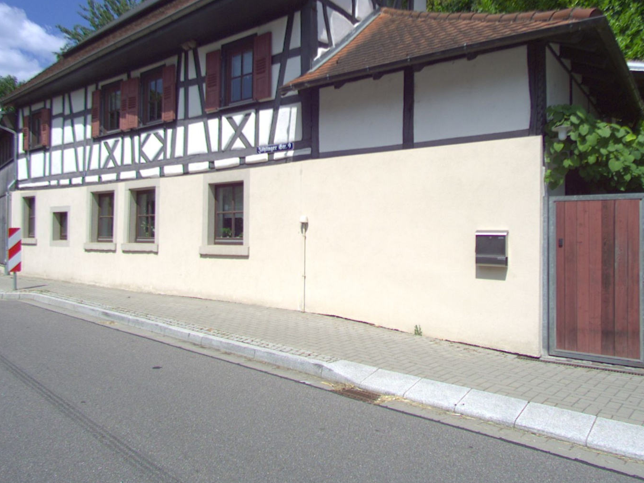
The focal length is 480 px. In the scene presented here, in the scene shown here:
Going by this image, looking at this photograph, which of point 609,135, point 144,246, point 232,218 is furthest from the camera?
point 144,246

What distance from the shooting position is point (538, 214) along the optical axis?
5.67m

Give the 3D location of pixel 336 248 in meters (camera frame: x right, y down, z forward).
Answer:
(0.23, 0.11, 7.46)

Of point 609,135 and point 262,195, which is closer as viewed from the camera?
point 609,135

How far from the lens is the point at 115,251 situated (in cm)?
1117

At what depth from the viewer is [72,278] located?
12323mm

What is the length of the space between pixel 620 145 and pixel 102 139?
36.7ft

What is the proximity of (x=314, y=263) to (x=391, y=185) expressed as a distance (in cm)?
183

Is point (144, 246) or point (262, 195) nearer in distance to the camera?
point (262, 195)

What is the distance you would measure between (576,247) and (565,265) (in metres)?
0.25

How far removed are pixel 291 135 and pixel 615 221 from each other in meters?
5.12

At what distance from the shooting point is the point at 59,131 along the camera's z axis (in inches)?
527

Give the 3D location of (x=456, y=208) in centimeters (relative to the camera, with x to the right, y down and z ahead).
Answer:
(179, -43, 627)

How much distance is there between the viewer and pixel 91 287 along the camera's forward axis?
1142 centimetres

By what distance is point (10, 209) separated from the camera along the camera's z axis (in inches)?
590

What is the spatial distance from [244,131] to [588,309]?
635 centimetres

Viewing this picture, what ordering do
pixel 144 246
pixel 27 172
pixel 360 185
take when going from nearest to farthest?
pixel 360 185
pixel 144 246
pixel 27 172

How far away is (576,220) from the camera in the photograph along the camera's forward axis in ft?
18.3

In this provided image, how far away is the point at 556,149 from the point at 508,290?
5.93ft

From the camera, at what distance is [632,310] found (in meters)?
5.27

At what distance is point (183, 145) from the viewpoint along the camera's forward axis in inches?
398

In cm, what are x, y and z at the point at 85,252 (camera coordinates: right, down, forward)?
(-586, 25, 1198)

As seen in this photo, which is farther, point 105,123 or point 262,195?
point 105,123
